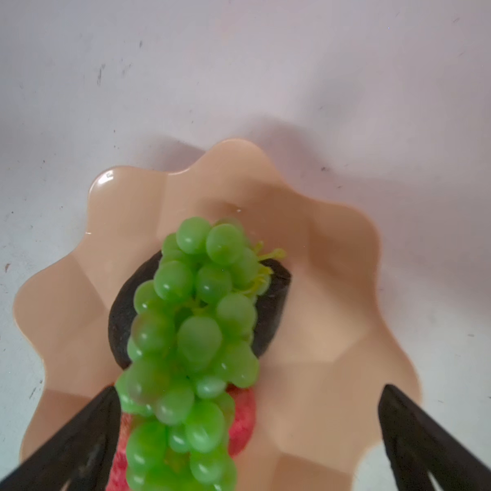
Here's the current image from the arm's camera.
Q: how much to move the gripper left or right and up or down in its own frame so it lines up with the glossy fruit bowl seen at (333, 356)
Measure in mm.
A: 65 millimetres to the right, then 74 millimetres down
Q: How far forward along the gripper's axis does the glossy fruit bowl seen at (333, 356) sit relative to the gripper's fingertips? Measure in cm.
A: About 8.4 centimetres
